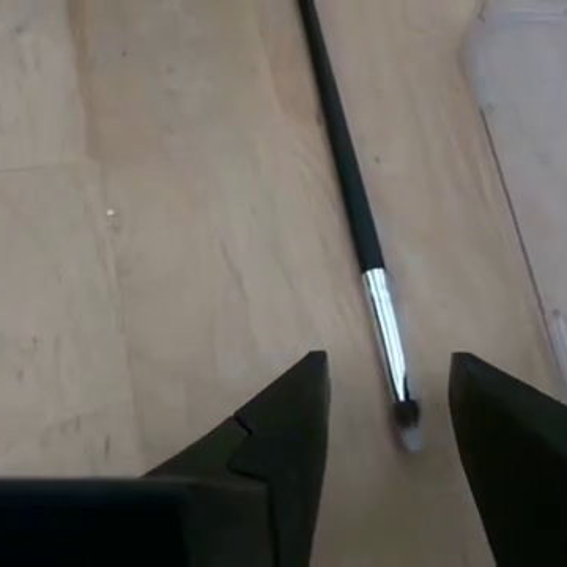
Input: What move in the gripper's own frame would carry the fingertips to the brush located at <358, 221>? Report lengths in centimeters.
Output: 0.6 to the left, then 2.8 up, then 2.2 forward
